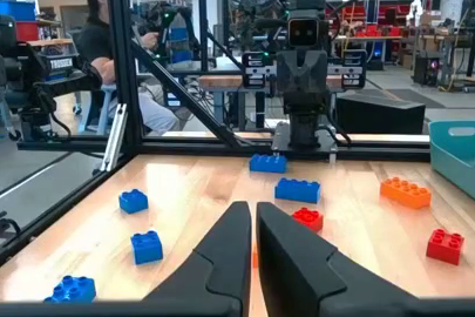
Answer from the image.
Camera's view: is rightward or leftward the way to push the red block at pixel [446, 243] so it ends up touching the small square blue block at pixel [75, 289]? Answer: leftward
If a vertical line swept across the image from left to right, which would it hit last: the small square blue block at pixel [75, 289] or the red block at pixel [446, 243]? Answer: the red block
